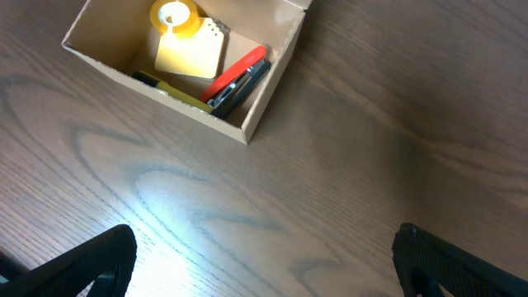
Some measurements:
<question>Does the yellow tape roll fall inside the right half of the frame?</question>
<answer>no</answer>
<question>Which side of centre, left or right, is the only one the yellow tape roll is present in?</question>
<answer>left</answer>
